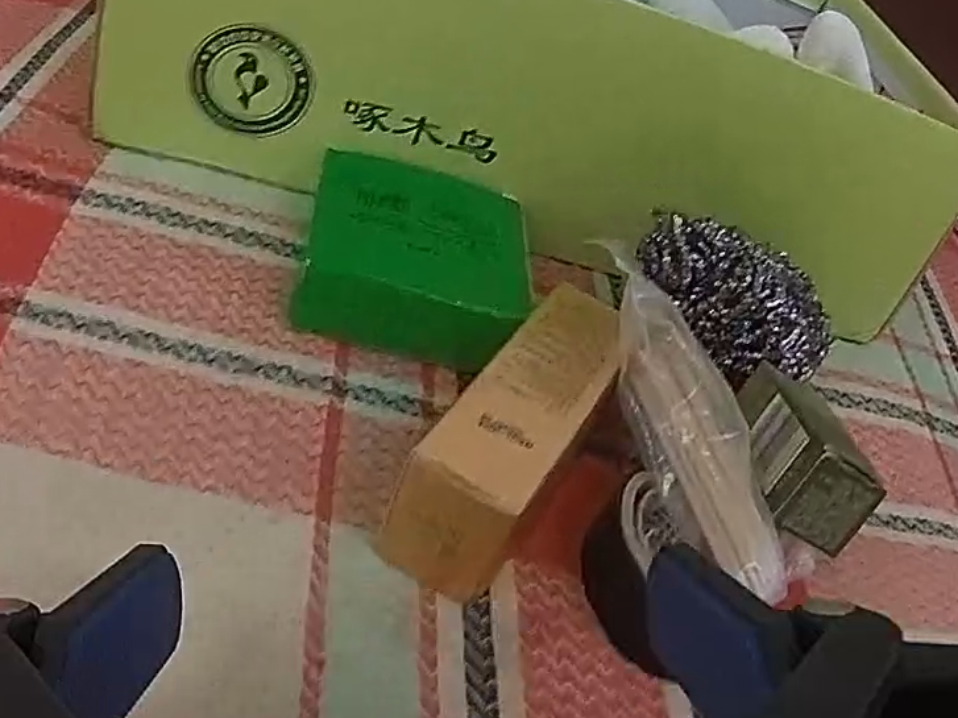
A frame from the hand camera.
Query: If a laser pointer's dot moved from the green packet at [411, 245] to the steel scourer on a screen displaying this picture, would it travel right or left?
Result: right
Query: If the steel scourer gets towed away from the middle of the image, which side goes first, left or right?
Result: right
